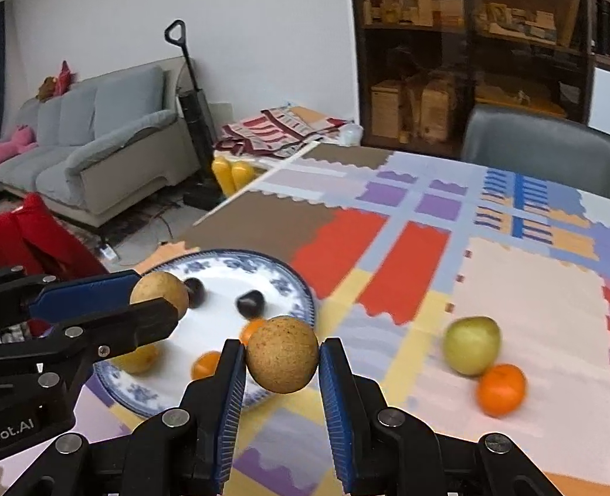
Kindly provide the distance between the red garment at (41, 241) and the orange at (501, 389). 631 mm
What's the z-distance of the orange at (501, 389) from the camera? 222 mm
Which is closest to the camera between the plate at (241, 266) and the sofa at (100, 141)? the plate
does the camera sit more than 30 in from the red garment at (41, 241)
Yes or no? no
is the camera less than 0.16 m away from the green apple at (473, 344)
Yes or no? no
